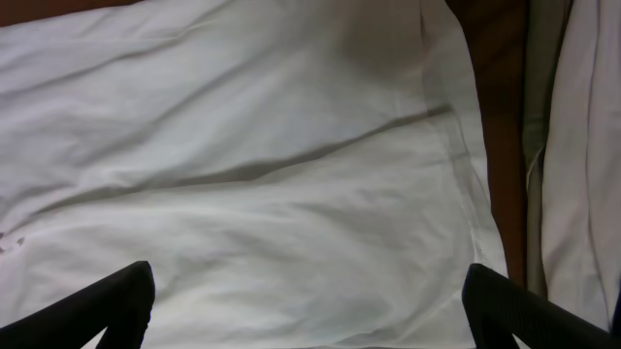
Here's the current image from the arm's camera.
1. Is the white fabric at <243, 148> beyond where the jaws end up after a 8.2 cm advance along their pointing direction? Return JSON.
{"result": true}
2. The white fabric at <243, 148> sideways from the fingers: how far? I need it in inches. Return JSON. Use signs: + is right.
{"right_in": -1.9}
